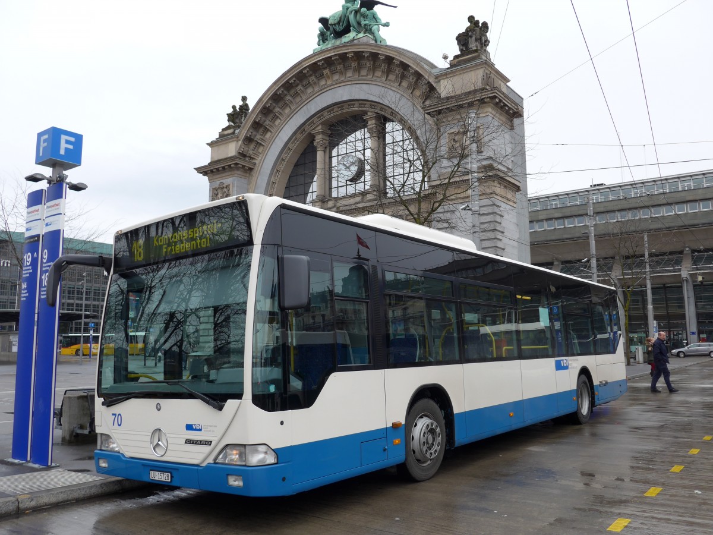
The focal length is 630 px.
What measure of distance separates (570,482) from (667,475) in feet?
4.27

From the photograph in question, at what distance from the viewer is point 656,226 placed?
5772cm

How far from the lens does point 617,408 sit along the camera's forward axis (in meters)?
15.3

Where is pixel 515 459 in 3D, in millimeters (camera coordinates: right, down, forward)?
(2265, 2730, 8938)

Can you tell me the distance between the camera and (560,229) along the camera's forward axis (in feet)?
218

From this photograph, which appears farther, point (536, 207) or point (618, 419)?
point (536, 207)

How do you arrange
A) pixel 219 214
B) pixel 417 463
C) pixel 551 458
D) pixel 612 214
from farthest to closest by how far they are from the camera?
pixel 612 214 → pixel 551 458 → pixel 417 463 → pixel 219 214

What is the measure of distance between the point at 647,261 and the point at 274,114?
24345mm

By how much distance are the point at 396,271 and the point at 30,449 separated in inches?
214

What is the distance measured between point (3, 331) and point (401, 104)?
41.1 m

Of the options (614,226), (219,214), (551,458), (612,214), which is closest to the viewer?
(219,214)

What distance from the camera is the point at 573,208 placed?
6650cm

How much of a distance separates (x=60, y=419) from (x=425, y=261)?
22.6 feet

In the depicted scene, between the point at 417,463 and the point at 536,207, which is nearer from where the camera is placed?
the point at 417,463

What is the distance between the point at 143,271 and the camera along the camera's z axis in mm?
6621

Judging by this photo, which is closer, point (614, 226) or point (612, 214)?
point (614, 226)

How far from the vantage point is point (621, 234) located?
3609cm

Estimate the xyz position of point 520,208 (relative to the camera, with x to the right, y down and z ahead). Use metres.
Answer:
(7.92, -2.82, 30.25)

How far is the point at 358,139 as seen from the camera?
33906 millimetres

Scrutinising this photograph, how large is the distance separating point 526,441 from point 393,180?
1756 cm

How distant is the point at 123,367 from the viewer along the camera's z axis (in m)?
6.43

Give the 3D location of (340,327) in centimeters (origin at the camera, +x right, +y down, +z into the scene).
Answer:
(-16, 62, 644)

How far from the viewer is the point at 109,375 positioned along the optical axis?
6570 mm
